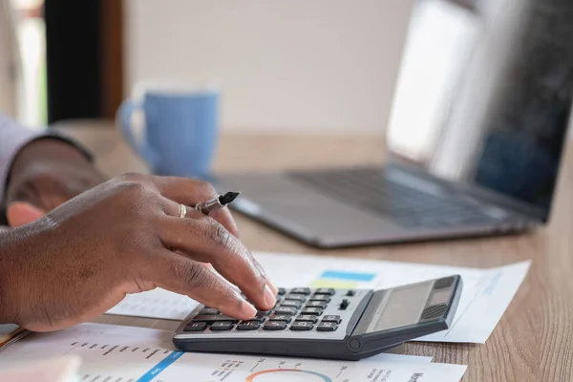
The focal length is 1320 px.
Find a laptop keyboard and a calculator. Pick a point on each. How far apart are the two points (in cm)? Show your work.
Laptop keyboard: at (393, 199), depth ≈ 114.1 cm
Calculator: at (328, 321), depth ≈ 77.6 cm
Gap in the image plane ≈ 9.8 cm
Depth gap = 114.1 - 77.6 = 36.5 cm
Straight-line distance = sqrt(gap in the image plane^2 + depth gap^2) = sqrt(9.8^2 + 36.5^2) = 37.8 cm
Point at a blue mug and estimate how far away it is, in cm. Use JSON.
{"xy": [174, 129], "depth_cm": 122.7}
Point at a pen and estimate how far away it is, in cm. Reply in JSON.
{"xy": [216, 202], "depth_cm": 83.2}
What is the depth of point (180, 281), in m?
0.775
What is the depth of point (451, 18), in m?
1.207
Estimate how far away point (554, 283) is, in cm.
92.6
